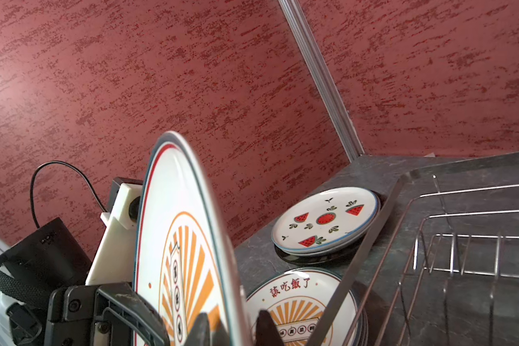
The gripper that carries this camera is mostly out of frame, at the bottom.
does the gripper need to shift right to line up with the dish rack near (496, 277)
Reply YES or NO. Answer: YES.
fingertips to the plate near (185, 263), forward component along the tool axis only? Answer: Approx. 38 millimetres.
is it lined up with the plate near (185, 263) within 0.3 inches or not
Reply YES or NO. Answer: NO.
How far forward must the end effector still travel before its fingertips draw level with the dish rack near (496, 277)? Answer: 160 millimetres more.
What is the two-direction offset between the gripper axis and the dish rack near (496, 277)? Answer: It's 299 millimetres right and 150 millimetres down in the gripper's frame.
